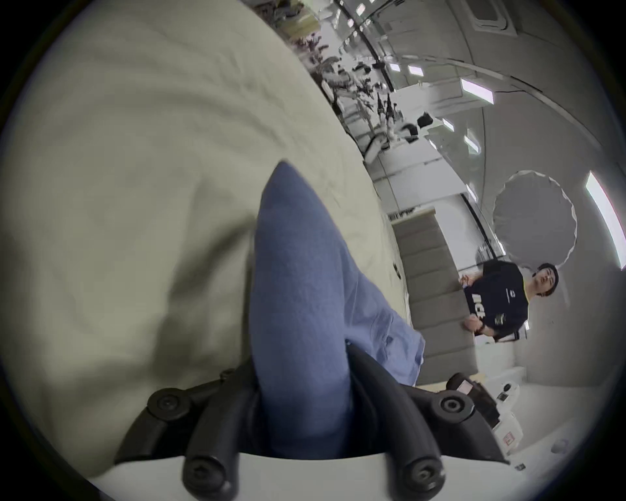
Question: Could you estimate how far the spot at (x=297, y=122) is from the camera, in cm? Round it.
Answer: 23

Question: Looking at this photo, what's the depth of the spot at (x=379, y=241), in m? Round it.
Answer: 0.52

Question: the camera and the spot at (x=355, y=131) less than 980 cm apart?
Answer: yes

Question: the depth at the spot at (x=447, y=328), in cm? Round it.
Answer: 77

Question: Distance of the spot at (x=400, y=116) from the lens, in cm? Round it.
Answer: 431

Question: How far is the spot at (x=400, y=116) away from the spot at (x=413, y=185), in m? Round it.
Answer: 3.52

